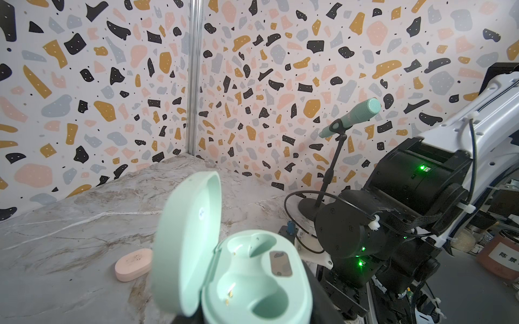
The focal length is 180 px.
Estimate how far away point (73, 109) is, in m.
0.433
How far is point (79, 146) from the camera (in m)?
0.468
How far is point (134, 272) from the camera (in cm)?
30.8
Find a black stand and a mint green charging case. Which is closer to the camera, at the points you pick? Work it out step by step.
Black stand: pixel (309, 206), depth ≈ 61.7 cm
Mint green charging case: pixel (208, 280), depth ≈ 7.3 cm
Depths: 7.3 < 61.7
Answer: mint green charging case
